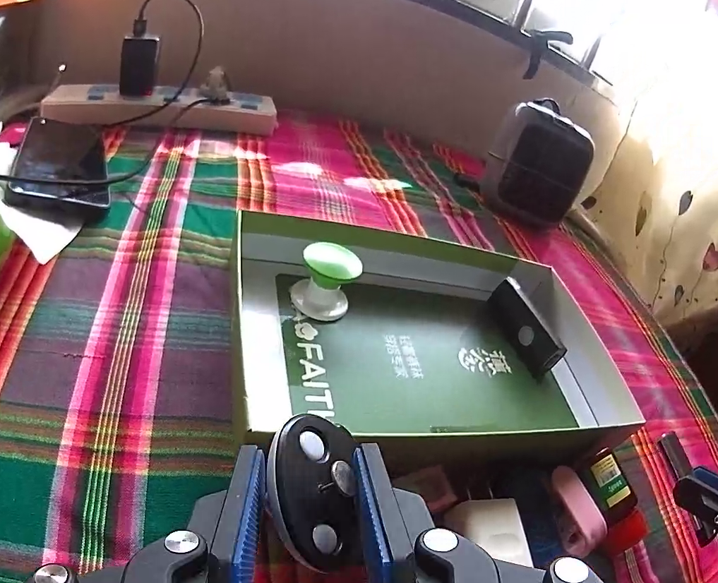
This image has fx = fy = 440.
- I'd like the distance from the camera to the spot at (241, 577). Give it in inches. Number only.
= 2.5
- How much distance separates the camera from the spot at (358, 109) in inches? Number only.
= 22.9
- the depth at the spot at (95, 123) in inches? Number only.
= 14.3
